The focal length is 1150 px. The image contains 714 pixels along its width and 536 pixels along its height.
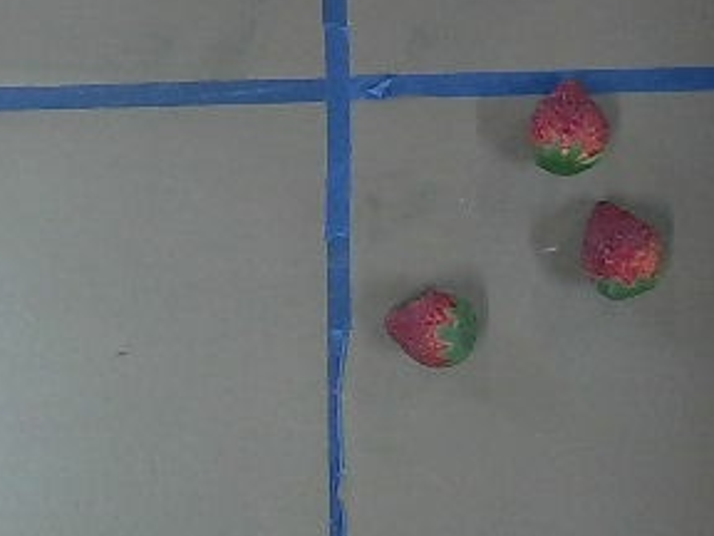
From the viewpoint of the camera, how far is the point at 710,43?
0.49m

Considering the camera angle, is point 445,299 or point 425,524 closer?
point 445,299

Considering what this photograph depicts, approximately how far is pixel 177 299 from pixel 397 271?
0.09 meters

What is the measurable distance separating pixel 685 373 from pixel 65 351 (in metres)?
0.26

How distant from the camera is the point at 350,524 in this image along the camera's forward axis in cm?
49.9

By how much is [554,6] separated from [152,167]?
17.8cm

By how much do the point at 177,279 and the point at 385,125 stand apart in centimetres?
10.8

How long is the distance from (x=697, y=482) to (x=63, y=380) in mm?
274

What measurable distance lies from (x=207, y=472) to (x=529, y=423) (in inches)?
5.45

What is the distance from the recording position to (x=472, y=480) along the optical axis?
502 millimetres

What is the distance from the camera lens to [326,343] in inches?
19.20

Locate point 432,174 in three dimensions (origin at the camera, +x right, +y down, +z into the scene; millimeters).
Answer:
(31, -39, 484)

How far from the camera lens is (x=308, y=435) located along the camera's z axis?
1.613 feet

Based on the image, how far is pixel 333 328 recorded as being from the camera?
19.19 inches

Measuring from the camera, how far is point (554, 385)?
50.1 cm

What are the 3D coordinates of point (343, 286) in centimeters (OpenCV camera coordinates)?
(-0.6, 0.8, 48.6)

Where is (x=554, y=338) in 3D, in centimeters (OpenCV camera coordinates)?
(8.2, 3.0, 49.8)

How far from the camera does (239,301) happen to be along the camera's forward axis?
0.48 m

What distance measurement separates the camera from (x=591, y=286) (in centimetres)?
49.7
